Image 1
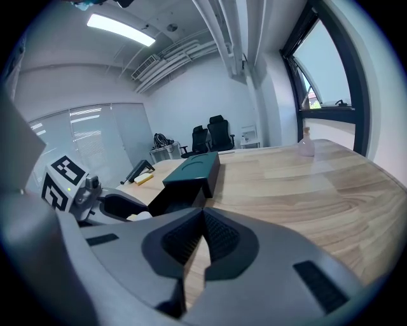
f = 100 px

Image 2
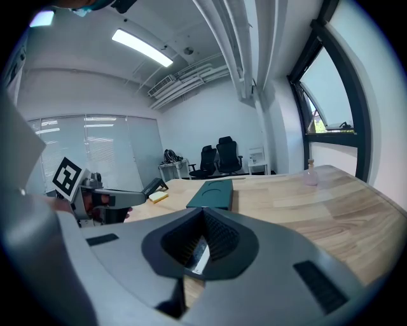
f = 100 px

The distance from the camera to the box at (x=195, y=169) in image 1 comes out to 0.3 metres.
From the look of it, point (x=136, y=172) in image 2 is 2.4 metres from the camera.
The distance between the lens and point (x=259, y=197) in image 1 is 0.2 metres.
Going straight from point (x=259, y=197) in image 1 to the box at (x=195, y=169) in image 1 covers 0.2 metres.
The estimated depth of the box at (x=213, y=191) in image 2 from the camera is 0.4 metres.
